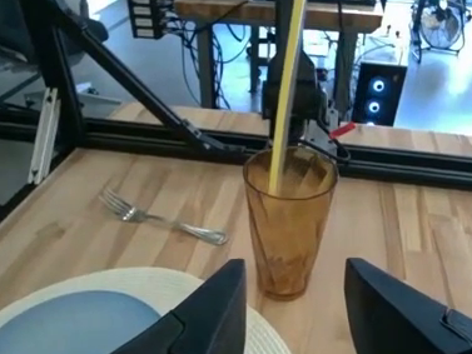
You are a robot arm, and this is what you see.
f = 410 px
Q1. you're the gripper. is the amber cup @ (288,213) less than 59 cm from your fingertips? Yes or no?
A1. Yes.

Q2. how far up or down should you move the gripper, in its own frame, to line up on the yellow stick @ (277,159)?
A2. 3.3 cm down.

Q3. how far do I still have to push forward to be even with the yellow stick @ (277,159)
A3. 28.0 cm.

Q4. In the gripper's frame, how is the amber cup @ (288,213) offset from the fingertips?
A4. 1.0 cm right, 7.4 cm down and 24.8 cm forward.

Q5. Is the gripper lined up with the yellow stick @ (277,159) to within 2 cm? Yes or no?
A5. No.

